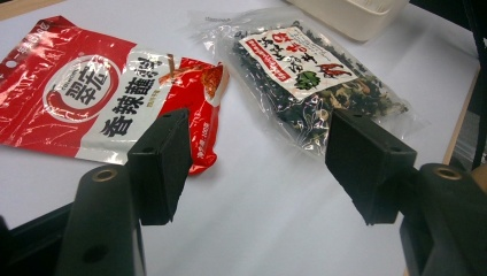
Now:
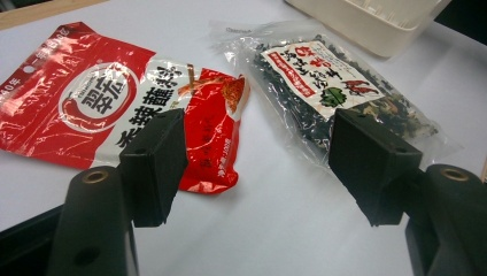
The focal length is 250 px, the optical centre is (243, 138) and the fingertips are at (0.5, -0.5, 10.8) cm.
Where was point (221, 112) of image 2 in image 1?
[200, 98]
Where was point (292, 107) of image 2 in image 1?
[268, 91]
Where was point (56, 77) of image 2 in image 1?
[39, 71]
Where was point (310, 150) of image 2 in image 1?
[286, 131]
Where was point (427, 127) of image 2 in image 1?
[398, 105]
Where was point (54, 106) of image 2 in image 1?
[39, 98]
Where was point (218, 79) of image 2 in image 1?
[197, 68]
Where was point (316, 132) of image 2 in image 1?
[291, 114]
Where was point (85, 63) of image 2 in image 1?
[67, 57]
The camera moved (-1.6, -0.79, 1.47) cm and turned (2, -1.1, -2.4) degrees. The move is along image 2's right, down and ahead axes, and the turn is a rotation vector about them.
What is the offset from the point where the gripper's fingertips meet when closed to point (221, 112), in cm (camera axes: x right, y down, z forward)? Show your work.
Same point in image 1: (200, 98)
Lens distortion: small
With the camera's turn undone = (200, 98) rotated by (-2, 1.1, 2.4) degrees = (207, 105)
Disparity in x = 207 - 221 = -14 px
Pixels from centre = 207 - 243 = -36 px
Depth = (focal length · move right - pixels from centre · move ahead) / disparity = (250 · (-1.6) - (-36) · 1.47) / (-14) = (-400 - (-52.92)) / (-14) = -347.08 / (-14) = 24.8 cm
Right of the camera = (x - centre x) · depth / focal length = (221 - 243) · 24.8 / 250 = -2.2 cm
Down from the camera = (y - centre y) · depth / focal length = (112 - 138) · 24.8 / 250 = -2.6 cm
Offset = (right, down, depth) - fingertips = (-2.2, -2.6, 24.8) - (0.5, -0.5, 10.8) = (-2.7, -2.1, 14.0) cm
Between the fingers? no
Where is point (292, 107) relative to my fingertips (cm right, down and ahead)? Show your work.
Same point in image 1: (268, 91)
Lens distortion: small
With the camera's turn undone = (268, 91) rotated by (-2, 1.1, 2.4) degrees = (274, 101)
Disparity in x = 274 - 292 = -18 px
Pixels from centre = 274 - 243 = 31 px
Depth = (focal length · move right - pixels from centre · move ahead) / disparity = (250 · (-1.6) - 31 · 1.47) / (-18) = (-400 - 45.57) / (-18) = -445.57 / (-18) = 24.8 cm
Right of the camera = (x - centre x) · depth / focal length = (292 - 243) · 24.8 / 250 = 4.9 cm
Down from the camera = (y - centre y) · depth / focal length = (107 - 138) · 24.8 / 250 = -3.1 cm
Offset = (right, down, depth) - fingertips = (4.9, -3.1, 24.8) - (0.5, -0.5, 10.8) = (4.4, -2.6, 14.0) cm
Between the fingers? no
